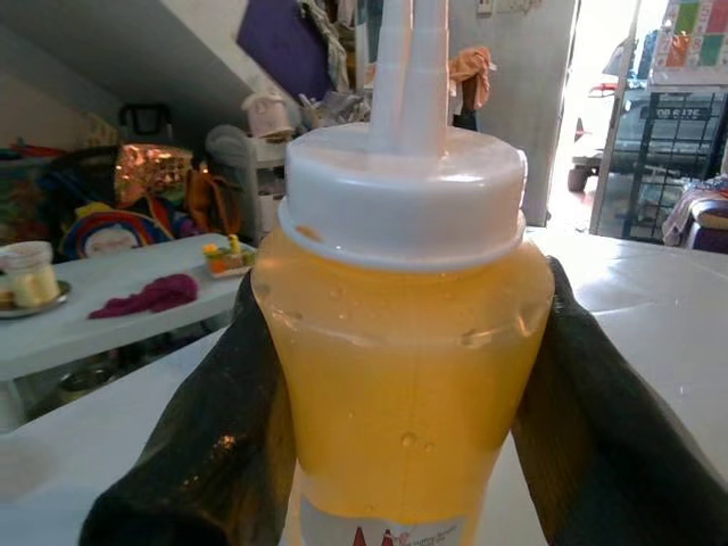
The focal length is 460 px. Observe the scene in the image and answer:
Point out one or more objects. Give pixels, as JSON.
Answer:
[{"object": "white cap", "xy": [404, 188]}]

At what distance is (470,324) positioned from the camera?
2.37 inches

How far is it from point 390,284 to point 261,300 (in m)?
0.019

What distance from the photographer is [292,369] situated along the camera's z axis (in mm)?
63

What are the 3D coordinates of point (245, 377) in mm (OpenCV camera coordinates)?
(-15, 14, 58)

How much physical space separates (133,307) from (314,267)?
1044 millimetres

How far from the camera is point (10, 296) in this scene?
3.248 ft

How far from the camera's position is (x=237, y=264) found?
1.168 metres

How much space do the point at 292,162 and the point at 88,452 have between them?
244 mm

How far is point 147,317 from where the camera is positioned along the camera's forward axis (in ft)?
3.177

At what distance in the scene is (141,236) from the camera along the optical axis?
4.701ft

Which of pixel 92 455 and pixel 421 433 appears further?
pixel 92 455

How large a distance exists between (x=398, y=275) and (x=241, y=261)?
1157 millimetres

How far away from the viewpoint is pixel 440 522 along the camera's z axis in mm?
83

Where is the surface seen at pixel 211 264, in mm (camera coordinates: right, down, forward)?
(-384, -8, 1151)

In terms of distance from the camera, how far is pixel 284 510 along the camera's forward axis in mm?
65

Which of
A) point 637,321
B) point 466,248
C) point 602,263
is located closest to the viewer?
point 466,248

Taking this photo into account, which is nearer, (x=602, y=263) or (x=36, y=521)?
(x=36, y=521)
